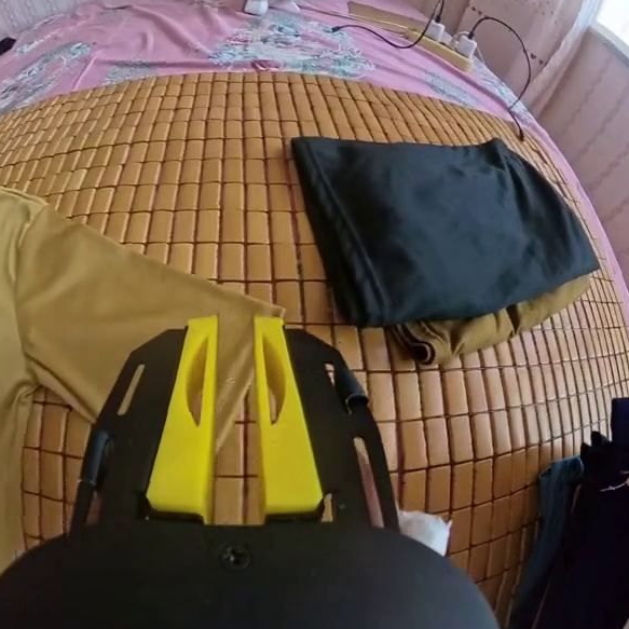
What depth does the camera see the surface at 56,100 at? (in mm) Looks like 335 millimeters.
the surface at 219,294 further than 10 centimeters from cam Yep
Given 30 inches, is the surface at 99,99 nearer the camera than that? Yep
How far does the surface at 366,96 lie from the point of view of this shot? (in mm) It's roughly 439 millimeters from the lens.
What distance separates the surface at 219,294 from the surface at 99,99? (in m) Roughly 0.447 meters in a straight line.
